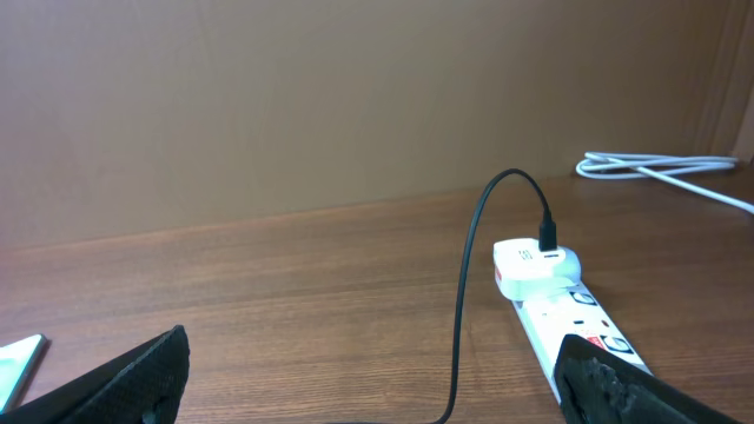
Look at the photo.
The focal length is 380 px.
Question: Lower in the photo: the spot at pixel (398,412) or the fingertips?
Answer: the spot at pixel (398,412)

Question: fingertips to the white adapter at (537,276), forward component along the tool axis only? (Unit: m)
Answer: 0.200 metres

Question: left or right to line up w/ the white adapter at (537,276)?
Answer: right

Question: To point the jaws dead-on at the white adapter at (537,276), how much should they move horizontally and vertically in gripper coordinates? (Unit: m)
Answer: 0.138 metres to the right / 0.113 metres down

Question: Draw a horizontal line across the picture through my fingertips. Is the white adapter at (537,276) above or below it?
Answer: above

